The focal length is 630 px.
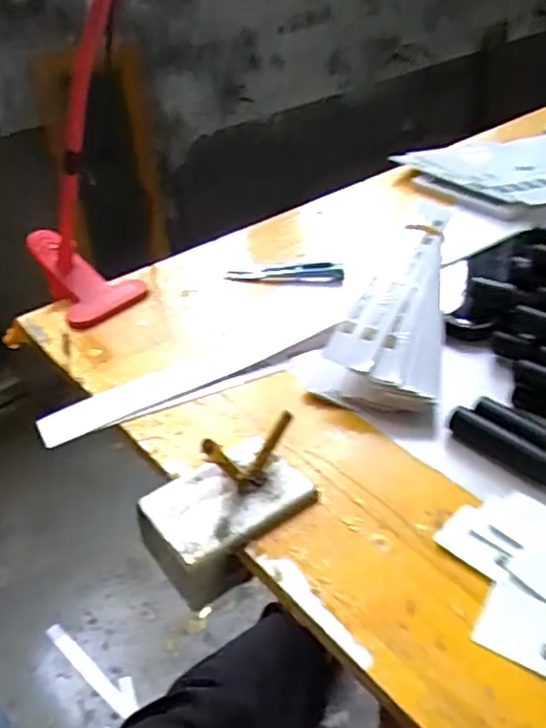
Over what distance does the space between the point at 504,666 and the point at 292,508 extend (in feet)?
0.39

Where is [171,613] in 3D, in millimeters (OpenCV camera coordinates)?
(-172, 422, 1082)

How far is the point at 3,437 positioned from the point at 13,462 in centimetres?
6.8

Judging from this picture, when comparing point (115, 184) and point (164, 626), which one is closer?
point (164, 626)

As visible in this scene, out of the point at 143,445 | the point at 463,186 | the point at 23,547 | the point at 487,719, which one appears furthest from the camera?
the point at 23,547

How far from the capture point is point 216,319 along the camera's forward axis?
51.8 cm

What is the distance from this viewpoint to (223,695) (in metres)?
0.63

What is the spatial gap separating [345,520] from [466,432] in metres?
0.09

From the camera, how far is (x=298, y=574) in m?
0.31

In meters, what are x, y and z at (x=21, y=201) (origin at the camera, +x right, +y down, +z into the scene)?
(-0.553, -0.357, 1.377)

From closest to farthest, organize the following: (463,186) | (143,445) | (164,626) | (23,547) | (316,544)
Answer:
(316,544) < (143,445) < (463,186) < (164,626) < (23,547)

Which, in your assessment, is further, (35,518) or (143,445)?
(35,518)

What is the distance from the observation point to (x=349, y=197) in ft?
2.19

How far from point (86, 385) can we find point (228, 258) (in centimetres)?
18.9

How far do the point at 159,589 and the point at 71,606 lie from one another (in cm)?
15.1

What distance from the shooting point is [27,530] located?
1447 millimetres

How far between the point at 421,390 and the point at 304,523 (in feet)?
0.36

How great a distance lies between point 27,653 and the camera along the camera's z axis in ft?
3.42

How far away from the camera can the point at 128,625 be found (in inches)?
41.68

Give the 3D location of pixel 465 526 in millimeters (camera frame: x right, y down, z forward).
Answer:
(97, 81, 322)

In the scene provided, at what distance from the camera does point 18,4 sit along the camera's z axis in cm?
126.6

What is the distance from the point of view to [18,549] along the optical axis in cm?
142.5

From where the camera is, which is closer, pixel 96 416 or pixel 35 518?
pixel 96 416
